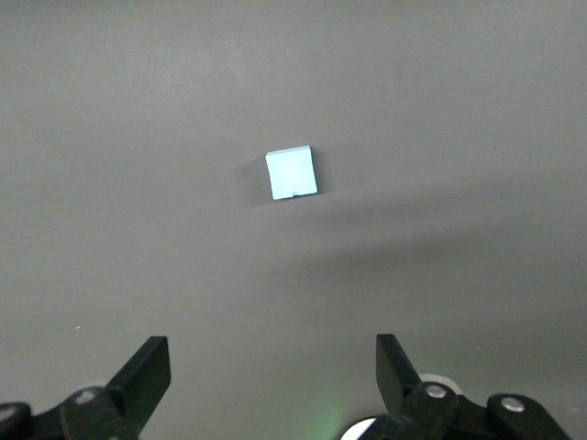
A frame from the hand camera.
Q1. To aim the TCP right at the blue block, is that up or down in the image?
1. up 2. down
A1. 1. up

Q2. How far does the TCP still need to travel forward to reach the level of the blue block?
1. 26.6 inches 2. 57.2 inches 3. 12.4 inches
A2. 3. 12.4 inches

